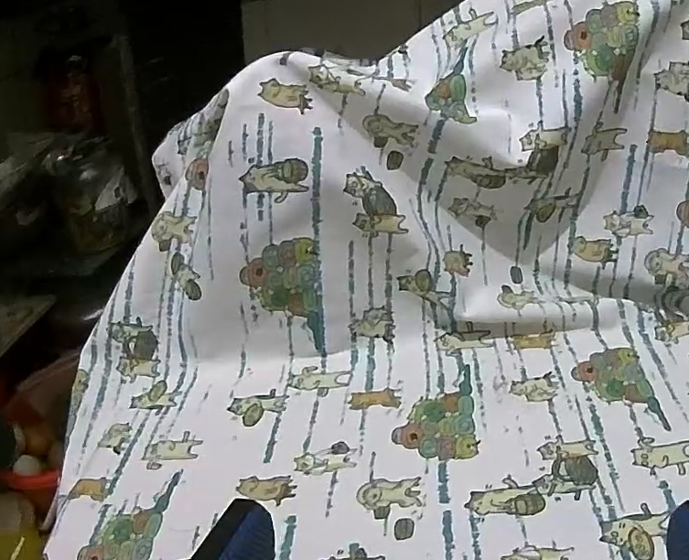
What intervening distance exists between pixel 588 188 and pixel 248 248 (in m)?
0.31

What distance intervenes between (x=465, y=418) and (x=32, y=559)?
0.51 m

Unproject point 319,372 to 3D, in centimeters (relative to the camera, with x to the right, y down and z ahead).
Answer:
(-2.3, 8.2, 50.2)

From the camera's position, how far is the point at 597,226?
49.0cm

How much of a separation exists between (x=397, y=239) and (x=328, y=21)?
0.54 metres

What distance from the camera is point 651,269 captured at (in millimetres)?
475

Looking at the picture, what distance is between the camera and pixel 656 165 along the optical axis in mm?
447

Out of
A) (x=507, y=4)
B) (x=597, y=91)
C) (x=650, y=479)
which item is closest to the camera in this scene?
(x=650, y=479)

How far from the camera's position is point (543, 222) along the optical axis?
503 mm

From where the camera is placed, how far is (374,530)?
340 mm

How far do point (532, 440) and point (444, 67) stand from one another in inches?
13.03

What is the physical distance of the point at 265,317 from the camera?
50.1cm

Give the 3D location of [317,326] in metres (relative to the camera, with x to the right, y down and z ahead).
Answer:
(-0.024, 0.041, 0.506)

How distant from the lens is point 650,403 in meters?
0.40

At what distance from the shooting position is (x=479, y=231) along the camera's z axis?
506 millimetres

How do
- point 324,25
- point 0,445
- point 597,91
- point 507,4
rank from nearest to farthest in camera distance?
point 0,445 < point 597,91 < point 507,4 < point 324,25

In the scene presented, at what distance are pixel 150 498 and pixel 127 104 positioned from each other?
491 mm

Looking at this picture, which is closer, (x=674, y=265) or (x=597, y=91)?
(x=597, y=91)

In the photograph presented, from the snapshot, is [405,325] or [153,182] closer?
[405,325]

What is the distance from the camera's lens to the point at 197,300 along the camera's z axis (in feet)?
1.62

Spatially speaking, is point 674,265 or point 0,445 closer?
point 0,445

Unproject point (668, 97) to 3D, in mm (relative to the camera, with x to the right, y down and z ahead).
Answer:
(274, -172, 419)

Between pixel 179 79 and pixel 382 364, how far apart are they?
1.694 feet
